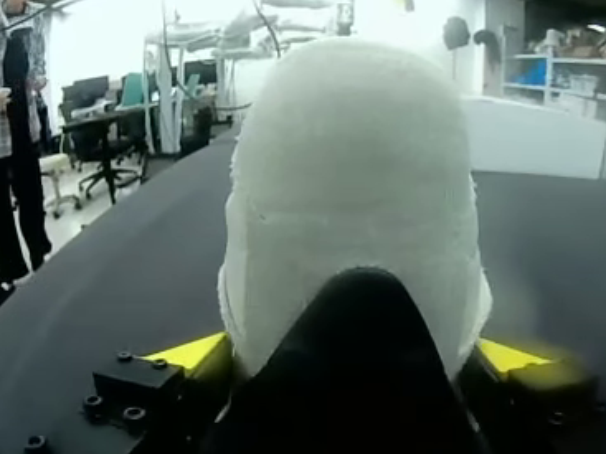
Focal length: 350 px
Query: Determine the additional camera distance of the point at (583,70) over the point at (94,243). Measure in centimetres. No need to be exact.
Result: Depth difference is 222 cm.
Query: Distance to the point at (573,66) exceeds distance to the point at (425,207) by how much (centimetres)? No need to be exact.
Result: 256 cm.
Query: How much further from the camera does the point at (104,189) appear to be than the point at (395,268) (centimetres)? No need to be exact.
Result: by 301 cm
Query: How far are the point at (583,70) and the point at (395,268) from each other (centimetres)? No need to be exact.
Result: Just about 407 cm.
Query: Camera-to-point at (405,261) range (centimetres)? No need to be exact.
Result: Close to 7 cm.
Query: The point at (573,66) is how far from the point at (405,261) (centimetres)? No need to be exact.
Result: Approximately 421 cm.
